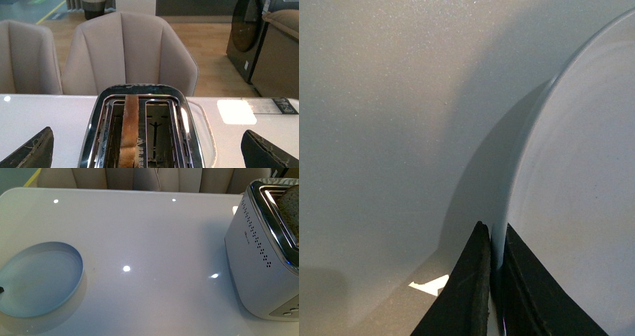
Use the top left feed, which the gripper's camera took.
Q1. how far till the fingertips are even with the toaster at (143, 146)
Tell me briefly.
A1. 14.4 centimeters more.

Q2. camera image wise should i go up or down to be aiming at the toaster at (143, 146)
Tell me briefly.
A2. I'd say down.

